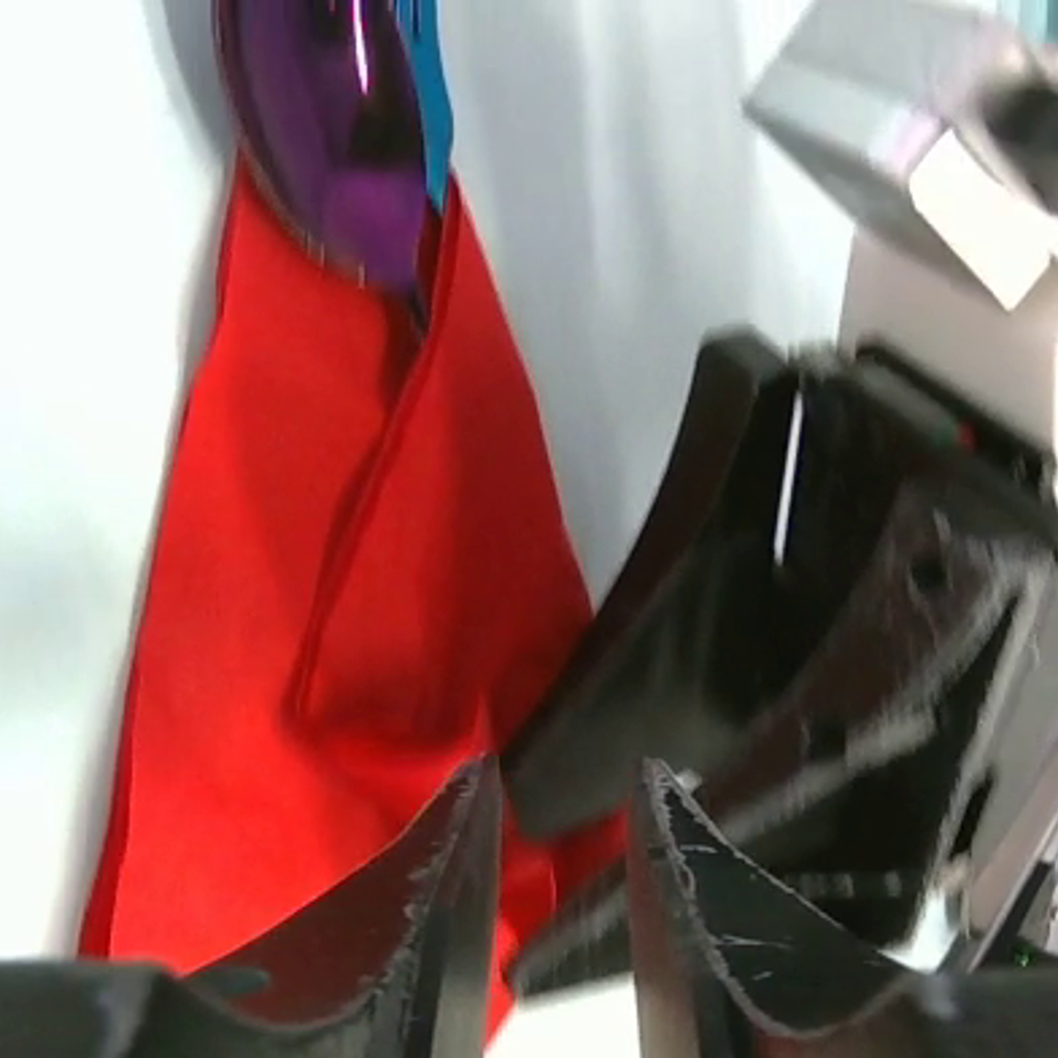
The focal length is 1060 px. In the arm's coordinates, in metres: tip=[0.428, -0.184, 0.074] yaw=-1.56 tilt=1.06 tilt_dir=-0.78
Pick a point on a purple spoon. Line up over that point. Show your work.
Purple spoon: pixel (319, 68)
Where the gripper would land: (257, 705)
Offset right in the image ≈ 0.004 m
Offset up in the image ≈ 0.103 m
Image right, in the arm's axes = (cos(yaw), sin(yaw)) = (cos(-1.56), sin(-1.56)) = (0.011, -1.000)
Image up, in the arm's axes = (-sin(yaw), cos(yaw)) = (1.000, 0.011)
Move = offset right * image right + offset up * image up = 0.004 * (0.011, -1.000) + 0.103 * (1.000, 0.011) = (0.103, -0.003) m
New position = tip + move = (0.428, -0.184) + (0.103, -0.003) = (0.531, -0.187) m
Length of the move = sqrt(0.103^2 + (-0.003)^2) = 0.103 m
Lined up before moving (within 0.02 m)? 0.103 >= 0.02, so no
